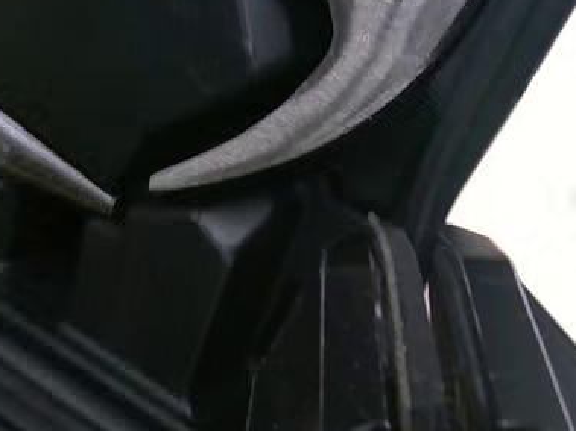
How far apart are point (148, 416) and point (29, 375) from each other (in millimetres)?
22

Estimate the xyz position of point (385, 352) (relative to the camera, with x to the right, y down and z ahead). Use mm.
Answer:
(11, 15, 64)

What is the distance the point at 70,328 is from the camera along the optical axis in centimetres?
11.1

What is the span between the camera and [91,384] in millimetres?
107

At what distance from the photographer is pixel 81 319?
0.360 feet

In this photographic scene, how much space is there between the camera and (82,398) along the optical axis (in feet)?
0.348

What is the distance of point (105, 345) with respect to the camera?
109 millimetres

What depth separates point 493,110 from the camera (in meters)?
0.078

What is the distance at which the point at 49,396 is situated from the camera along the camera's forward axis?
10.6 centimetres

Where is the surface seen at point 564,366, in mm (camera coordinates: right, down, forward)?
(30, 16, 62)

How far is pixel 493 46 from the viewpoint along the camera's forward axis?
7.4 cm

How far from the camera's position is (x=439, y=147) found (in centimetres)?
8.1

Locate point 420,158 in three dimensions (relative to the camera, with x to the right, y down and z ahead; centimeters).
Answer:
(1.8, -0.8, 8.3)

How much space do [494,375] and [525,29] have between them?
0.042 meters
